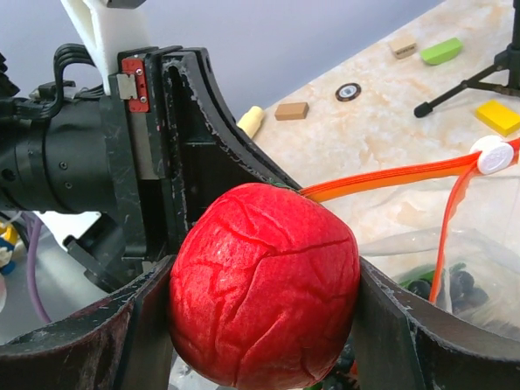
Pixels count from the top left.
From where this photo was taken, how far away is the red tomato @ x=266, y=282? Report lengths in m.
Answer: About 0.11 metres from the camera.
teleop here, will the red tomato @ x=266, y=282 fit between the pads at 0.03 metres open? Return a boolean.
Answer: false
